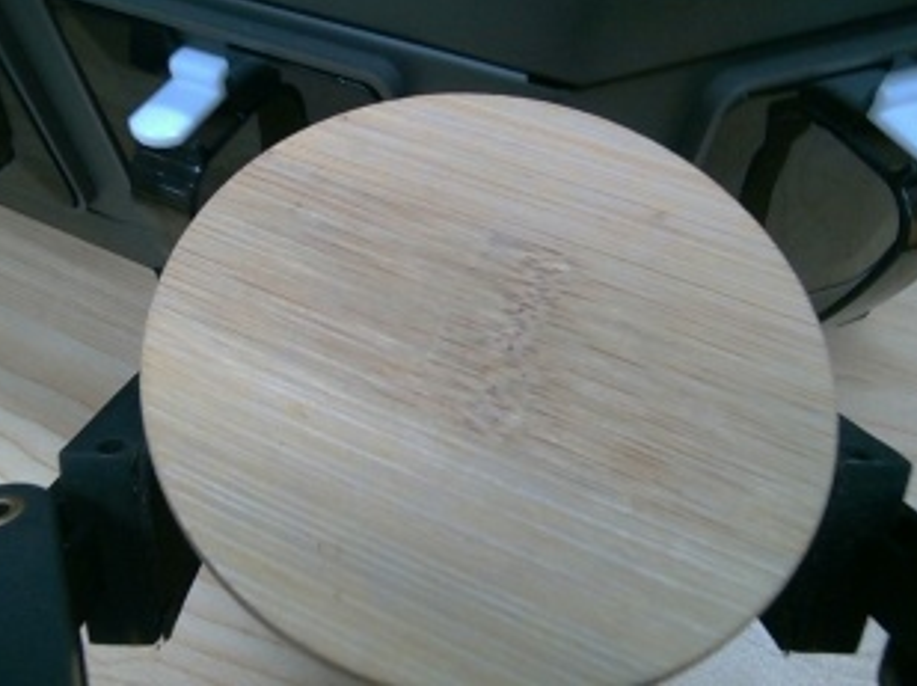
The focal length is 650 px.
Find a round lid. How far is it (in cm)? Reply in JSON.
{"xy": [491, 375], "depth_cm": 6.8}
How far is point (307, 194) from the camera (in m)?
0.077
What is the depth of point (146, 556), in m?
0.075
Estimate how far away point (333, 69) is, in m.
0.113
